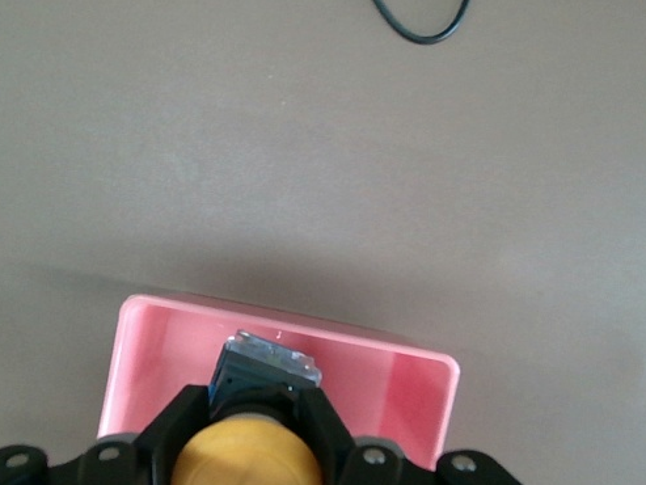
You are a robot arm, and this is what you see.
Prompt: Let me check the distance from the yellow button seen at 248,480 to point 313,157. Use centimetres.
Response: about 18.7cm

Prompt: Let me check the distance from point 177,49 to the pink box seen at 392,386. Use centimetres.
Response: about 21.7cm

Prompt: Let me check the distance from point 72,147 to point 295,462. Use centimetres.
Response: about 21.7cm

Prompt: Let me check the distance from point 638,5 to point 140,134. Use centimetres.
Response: about 28.8cm

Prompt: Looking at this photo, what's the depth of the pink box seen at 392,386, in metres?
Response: about 0.279m

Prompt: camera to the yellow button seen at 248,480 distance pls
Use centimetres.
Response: about 12.5cm

